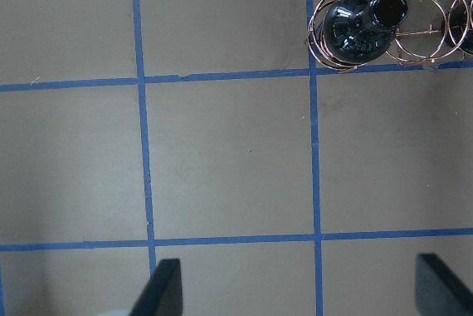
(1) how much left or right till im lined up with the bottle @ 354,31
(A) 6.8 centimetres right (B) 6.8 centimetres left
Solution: A
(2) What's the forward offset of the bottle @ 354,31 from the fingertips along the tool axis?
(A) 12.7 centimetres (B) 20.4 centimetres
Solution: B
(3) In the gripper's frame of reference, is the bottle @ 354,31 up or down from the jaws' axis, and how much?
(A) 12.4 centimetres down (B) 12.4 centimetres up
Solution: B
